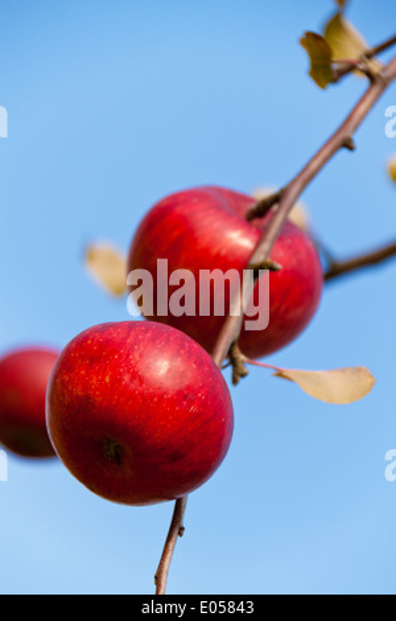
Question: What is the maximum extent of the dried leaf @ (333, 383)? Tell me briefly.
Answer: Along its longest axis, the dried leaf @ (333, 383) measures 3.4 cm.

Question: Can you estimate how wide the red apple @ (225, 250) actually is? Tell me briefly.
Answer: Edge to edge, the red apple @ (225, 250) spans 7.9 cm.

Question: depth of the red apple @ (225, 250)
Tell me briefly.
Answer: The range from the camera to the red apple @ (225, 250) is 47.8 cm.

